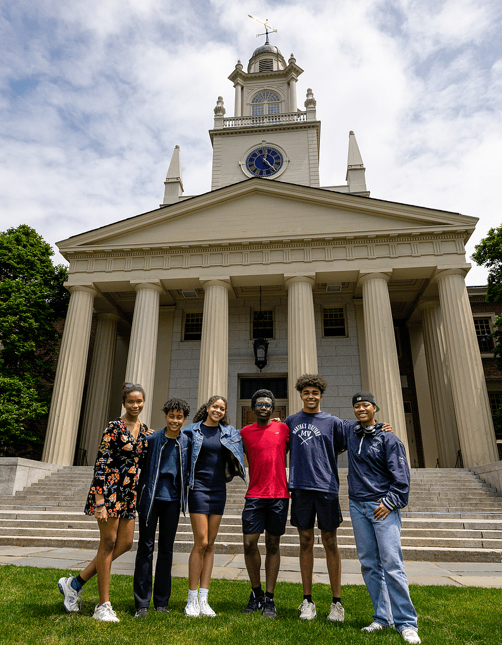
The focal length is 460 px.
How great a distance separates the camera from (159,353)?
864 inches

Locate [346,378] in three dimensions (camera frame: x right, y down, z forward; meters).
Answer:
(4.28, 2.50, 20.49)

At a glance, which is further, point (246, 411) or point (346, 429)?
point (246, 411)

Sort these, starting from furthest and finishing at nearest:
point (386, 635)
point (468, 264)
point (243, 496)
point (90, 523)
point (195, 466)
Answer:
1. point (468, 264)
2. point (243, 496)
3. point (90, 523)
4. point (195, 466)
5. point (386, 635)

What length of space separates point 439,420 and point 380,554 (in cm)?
1626

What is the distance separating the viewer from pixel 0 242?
20.7 meters

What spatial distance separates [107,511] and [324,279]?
52.1ft

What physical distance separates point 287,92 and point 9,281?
76.6 ft

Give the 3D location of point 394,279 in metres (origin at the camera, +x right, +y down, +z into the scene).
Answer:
(6.01, -1.82, 19.30)

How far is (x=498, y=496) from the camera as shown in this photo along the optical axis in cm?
1231

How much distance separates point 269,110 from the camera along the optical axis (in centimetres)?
3248

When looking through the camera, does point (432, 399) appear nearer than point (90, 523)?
No

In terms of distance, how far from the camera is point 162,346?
22065 mm

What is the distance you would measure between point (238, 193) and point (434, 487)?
13798 mm

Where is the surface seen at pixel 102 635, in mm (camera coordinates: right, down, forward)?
(-1201, 2520, 3667)

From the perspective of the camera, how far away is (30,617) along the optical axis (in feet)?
13.7

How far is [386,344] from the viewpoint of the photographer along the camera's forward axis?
16982 millimetres

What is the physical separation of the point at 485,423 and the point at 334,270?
25.4ft

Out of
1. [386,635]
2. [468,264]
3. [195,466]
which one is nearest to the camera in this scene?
[386,635]

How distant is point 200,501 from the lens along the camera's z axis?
4697 millimetres

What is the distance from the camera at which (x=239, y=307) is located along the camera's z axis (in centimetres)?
2237

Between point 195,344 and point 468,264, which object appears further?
point 195,344

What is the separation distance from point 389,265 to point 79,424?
15841mm
